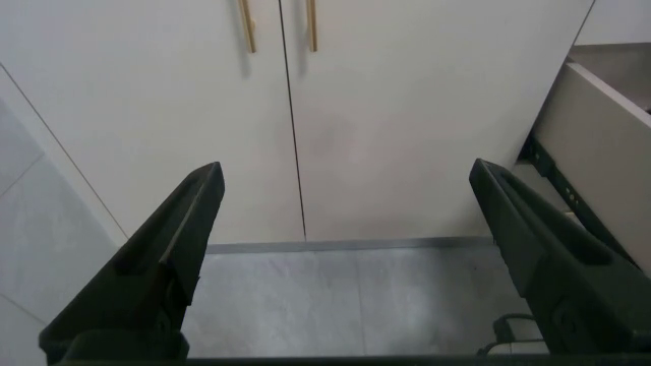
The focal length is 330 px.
**Question:** Between pixel x=316, y=242 and pixel x=470, y=106, what's closest to the camera?
**Answer:** Pixel x=470, y=106

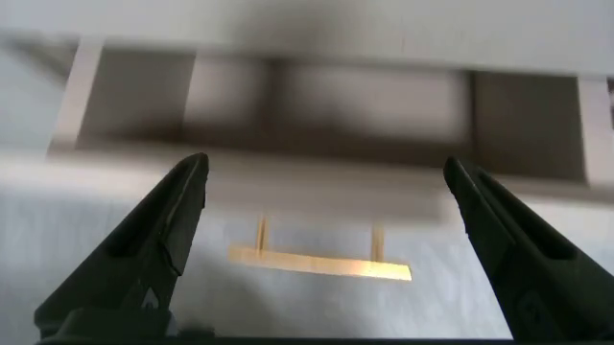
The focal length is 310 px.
**Question:** Between pixel x=63, y=231 and pixel x=358, y=99, what's closest to the camera?
**Answer:** Pixel x=358, y=99

